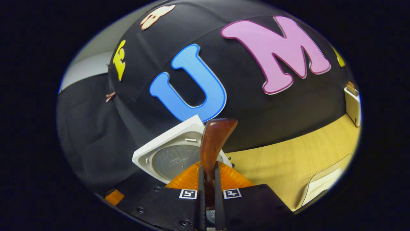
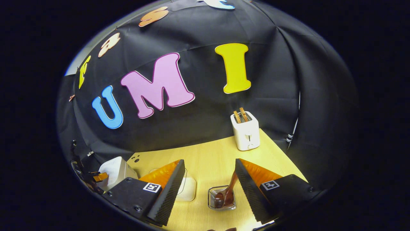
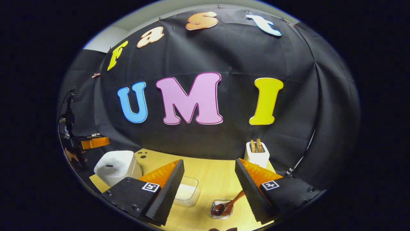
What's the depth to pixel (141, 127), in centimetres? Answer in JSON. {"answer_cm": 62.6}
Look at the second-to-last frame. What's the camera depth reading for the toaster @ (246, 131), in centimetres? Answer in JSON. {"answer_cm": 40.8}
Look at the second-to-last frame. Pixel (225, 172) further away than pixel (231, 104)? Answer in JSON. {"answer": false}
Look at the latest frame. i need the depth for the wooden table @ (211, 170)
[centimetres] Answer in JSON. {"answer_cm": 54.4}
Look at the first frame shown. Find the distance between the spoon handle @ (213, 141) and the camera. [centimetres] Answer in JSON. {"answer_cm": 9.8}
